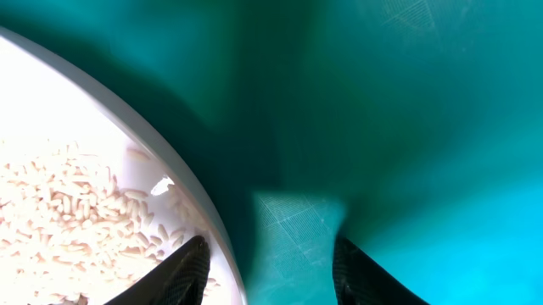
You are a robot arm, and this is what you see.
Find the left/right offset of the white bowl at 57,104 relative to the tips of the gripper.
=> Left 56 mm
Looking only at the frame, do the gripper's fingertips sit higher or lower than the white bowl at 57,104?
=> Lower
